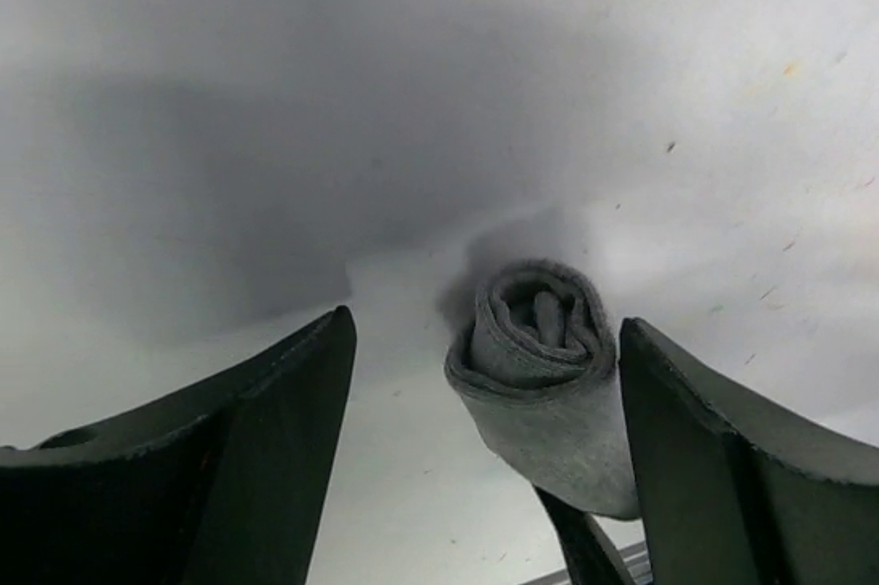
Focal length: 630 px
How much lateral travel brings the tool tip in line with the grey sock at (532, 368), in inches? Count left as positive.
-0.5
